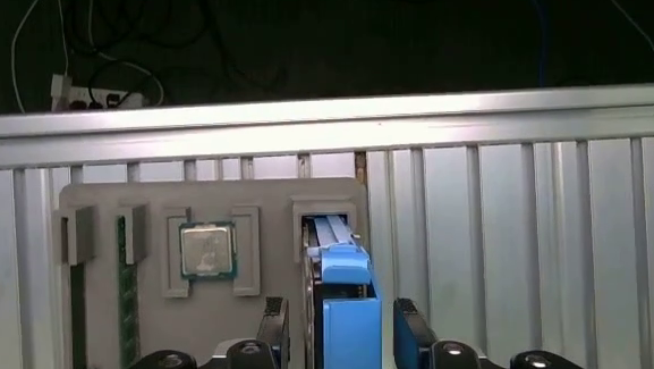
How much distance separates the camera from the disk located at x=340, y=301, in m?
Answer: 0.158 m
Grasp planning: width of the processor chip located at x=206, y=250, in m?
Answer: 0.035 m
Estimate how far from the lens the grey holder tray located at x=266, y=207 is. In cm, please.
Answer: 30.6 cm
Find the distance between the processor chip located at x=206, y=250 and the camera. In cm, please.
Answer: 29.3 cm
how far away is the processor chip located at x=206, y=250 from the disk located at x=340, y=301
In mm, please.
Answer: 159 mm
